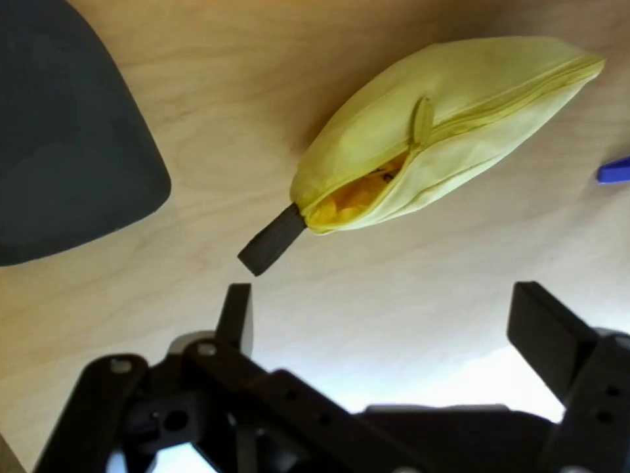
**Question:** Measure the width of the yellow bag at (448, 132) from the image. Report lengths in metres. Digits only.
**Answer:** 0.079

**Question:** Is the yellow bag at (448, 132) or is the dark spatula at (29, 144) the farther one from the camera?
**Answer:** yellow bag

